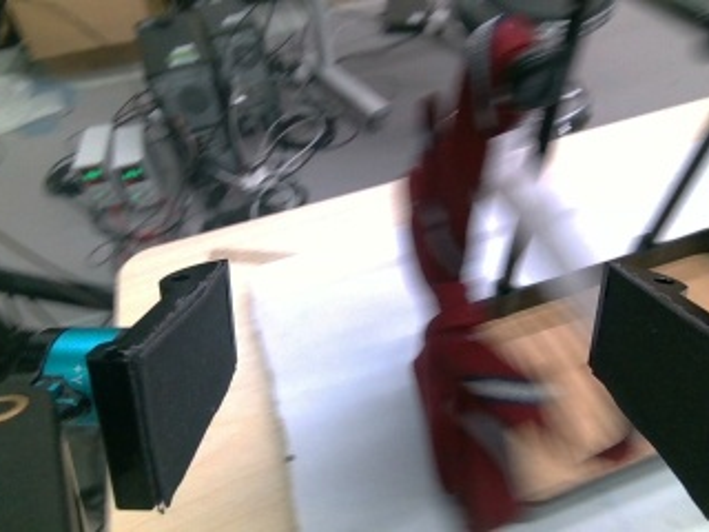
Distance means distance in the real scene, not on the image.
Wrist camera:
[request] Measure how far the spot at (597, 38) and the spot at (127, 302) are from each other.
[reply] Approx. 2.071m.
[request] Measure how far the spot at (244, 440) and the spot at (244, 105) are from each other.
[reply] Approx. 1.394m.
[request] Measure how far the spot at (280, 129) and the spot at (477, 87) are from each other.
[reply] Approx. 1.507m.
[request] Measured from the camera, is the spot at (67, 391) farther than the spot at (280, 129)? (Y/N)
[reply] N.
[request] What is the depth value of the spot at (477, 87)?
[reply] Approx. 0.162m.
